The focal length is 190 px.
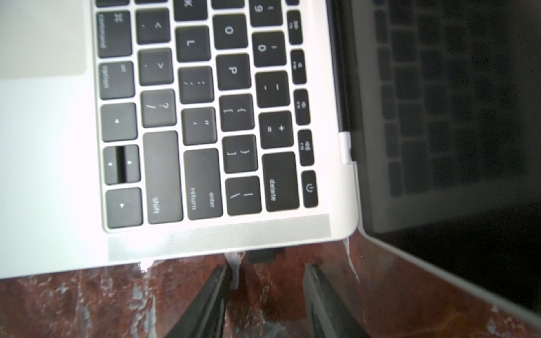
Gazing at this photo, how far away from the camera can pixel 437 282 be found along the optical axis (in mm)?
105

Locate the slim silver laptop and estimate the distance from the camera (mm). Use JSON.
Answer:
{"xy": [58, 151], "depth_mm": 89}

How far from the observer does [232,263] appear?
3.92 inches

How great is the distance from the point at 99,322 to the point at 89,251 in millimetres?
37

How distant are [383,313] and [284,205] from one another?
0.08 metres

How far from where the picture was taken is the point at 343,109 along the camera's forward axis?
0.10 meters

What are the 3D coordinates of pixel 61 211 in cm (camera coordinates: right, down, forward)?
(-9.5, 1.9, 8.8)

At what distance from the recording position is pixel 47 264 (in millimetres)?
86

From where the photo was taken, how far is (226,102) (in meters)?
0.09

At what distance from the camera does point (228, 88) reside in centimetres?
9.3

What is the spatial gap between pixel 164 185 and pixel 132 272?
4.7 cm

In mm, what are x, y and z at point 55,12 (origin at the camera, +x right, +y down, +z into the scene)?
(-102, -69, 91)

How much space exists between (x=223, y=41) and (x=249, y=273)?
111 mm

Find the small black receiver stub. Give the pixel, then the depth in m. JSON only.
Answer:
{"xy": [263, 255], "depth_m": 0.098}

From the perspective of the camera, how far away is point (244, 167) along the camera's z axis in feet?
0.30

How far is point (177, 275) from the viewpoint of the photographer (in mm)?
98
